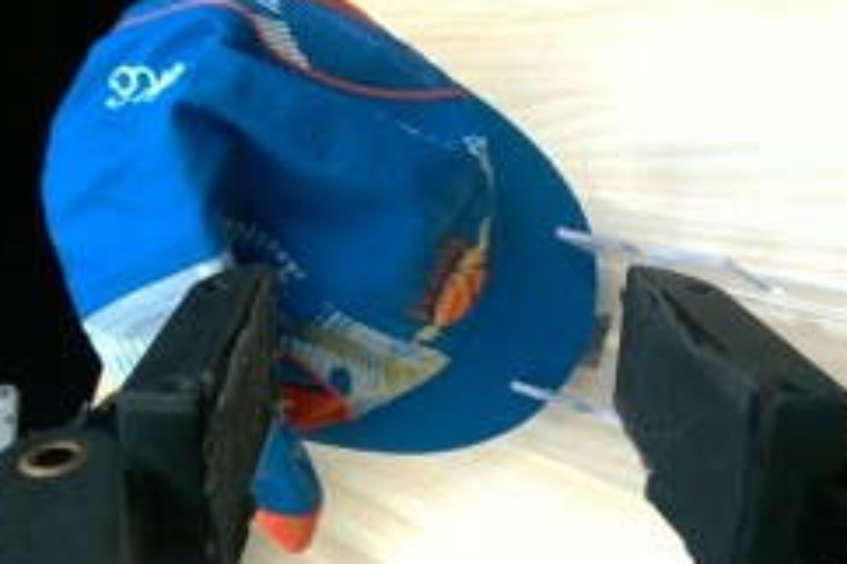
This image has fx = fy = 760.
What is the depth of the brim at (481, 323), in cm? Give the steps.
True span ≈ 12.5 cm
Edge pixels: (414, 451), (559, 175)
Span in the image = sqrt((559 - 414)^2 + (451 - 175)^2) = 312 px
Depth = focal length * true span / span in the image = 760 * 12.5 / 312 = 30.4 cm
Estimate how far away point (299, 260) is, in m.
0.216
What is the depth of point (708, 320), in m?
0.084
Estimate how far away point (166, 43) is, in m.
0.198
